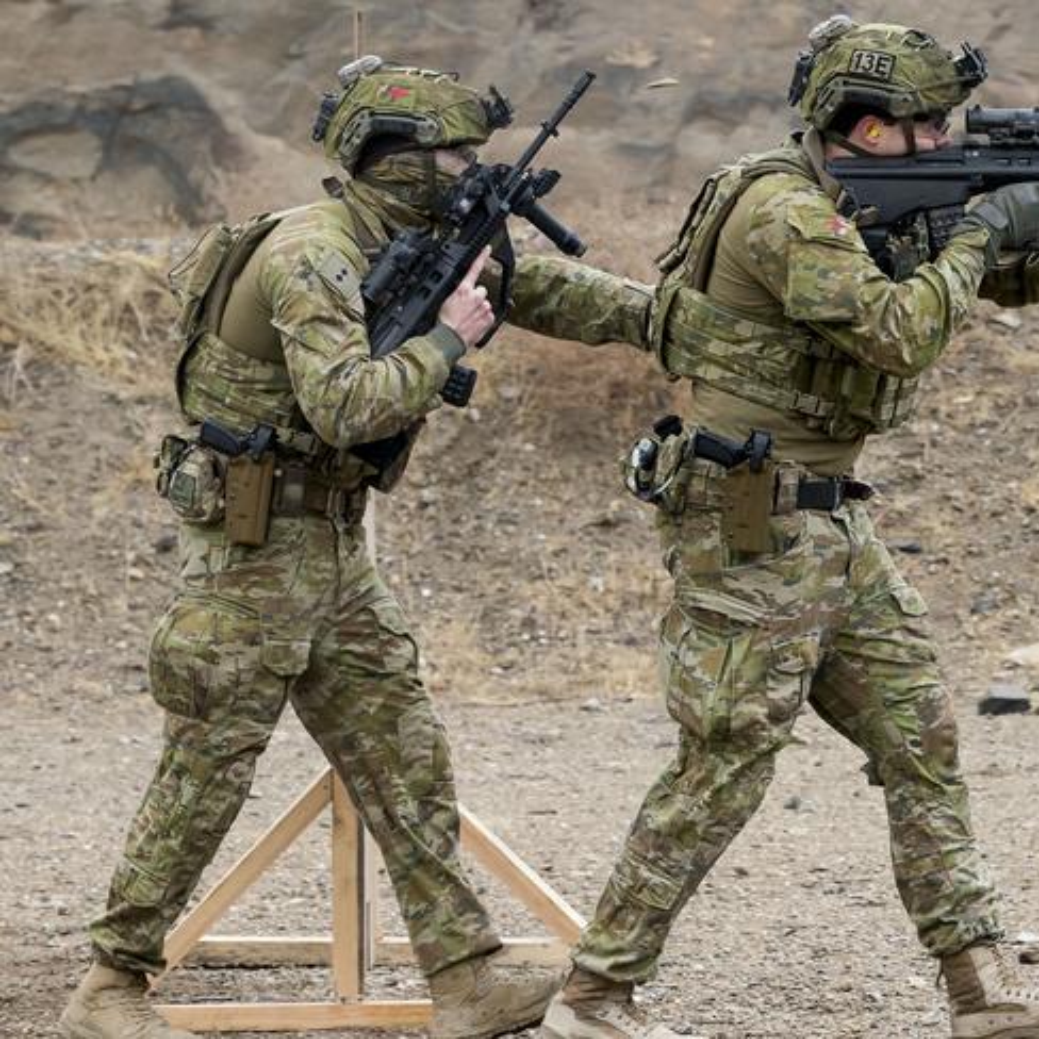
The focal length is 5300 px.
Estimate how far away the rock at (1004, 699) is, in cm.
1937.5
